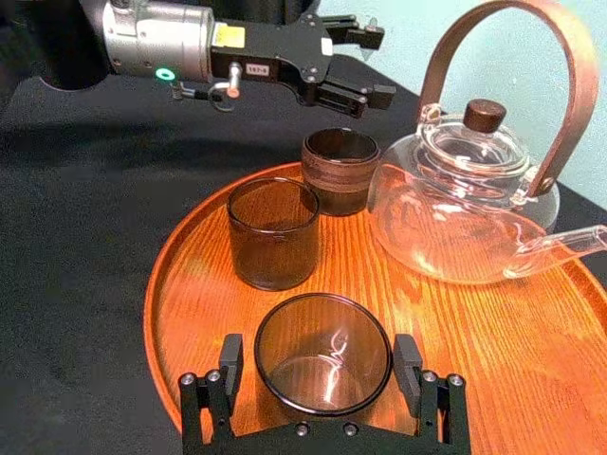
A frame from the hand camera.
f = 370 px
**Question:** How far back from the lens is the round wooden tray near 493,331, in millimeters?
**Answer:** 258

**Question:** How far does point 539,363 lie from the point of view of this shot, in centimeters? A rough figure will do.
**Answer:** 24

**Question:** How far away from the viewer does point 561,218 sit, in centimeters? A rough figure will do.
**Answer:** 37

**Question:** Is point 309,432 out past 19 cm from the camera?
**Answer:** Nope.

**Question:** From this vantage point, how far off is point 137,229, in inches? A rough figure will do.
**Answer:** 13

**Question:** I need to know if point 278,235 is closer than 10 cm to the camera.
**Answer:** Nope.

